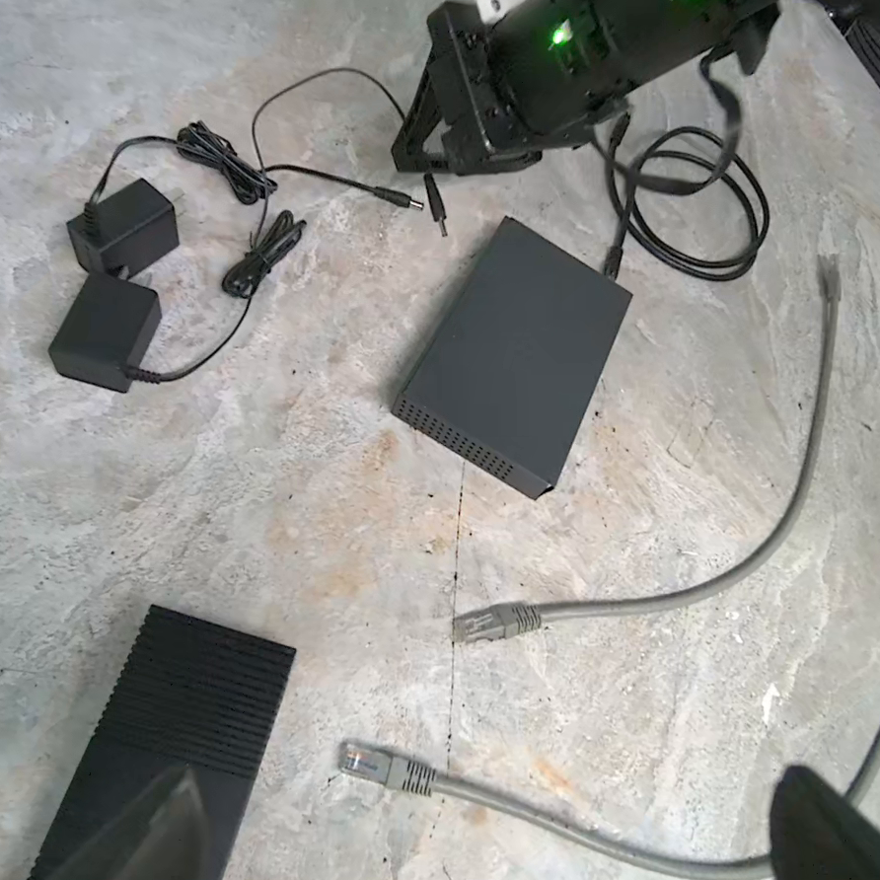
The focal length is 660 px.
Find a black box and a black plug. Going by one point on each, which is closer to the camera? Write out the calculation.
Black box: at (496, 395), depth ≈ 39.3 cm
Black plug: at (121, 235), depth ≈ 35.5 cm
Compare the depths: 35.5 < 39.3
Closer: black plug
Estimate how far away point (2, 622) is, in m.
0.29
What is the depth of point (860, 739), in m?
0.39
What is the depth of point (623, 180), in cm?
55.0
